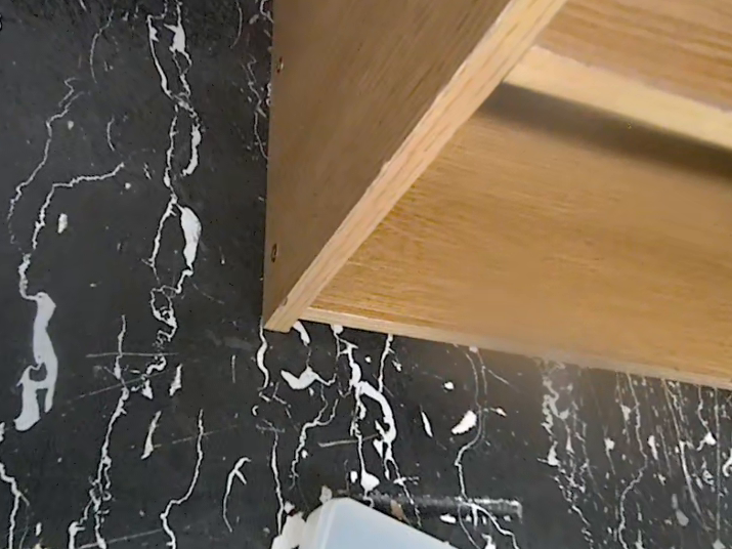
| pixel (312, 381) rearward offset from pixel (67, 415) | 0.050 metres |
| front-most of pixel (662, 309), pixel (10, 4) | pixel (10, 4) |
| lens-to-pixel (552, 421) distance | 0.345 metres |
| pixel (288, 155) observed depth | 0.307 metres |
| depth at pixel (89, 342) | 0.265 metres |
